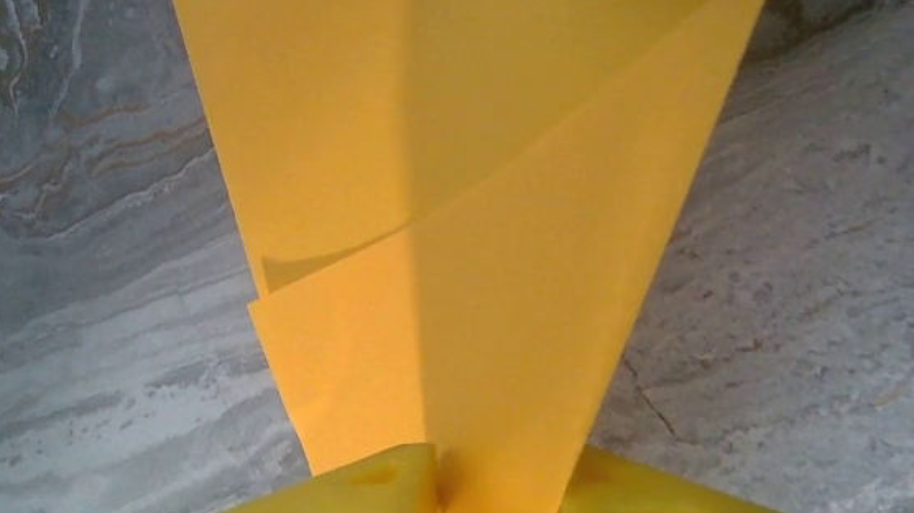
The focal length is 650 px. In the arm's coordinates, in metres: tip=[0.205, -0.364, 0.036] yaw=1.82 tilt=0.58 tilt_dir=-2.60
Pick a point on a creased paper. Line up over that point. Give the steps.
Creased paper: pixel (467, 166)
Going straight down, the gripper lands at: (484, 477)
Error right in the picture ≈ -0.004 m
Error up in the picture ≈ 0.048 m
Picture right, in the arm's axes = (cos(yaw), sin(yaw)) = (cos(1.82), sin(1.82)) = (-0.247, 0.969)
Picture up, in the arm's axes = (-sin(yaw), cos(yaw)) = (-0.969, -0.247)
Move = error right × picture right + error up × picture up = -0.004 × (-0.247, 0.969) + 0.048 × (-0.969, -0.247) = (-0.046, -0.016) m
Goal = tip + move = (0.205, -0.364) + (-0.046, -0.016) = (0.159, -0.380) m
Length of the move = √((-0.046)² + (-0.016)²) = 0.049 m
Lined up to begin with (within 0.02 m)? 0.049 ≥ 0.02, so no
